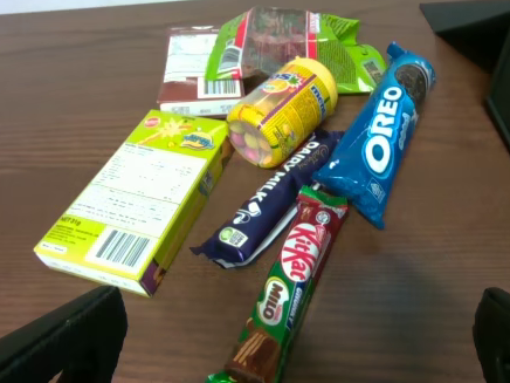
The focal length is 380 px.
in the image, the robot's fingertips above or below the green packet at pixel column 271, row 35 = below
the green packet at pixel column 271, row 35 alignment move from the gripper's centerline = left: 3 centimeters, up: 3 centimeters
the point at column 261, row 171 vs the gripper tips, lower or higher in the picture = higher
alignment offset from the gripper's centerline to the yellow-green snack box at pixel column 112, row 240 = left: 12 centimeters, down: 7 centimeters
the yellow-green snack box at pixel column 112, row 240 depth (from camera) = 24 centimeters
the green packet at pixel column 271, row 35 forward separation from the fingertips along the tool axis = 35 centimeters
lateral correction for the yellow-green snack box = left: 12 centimeters
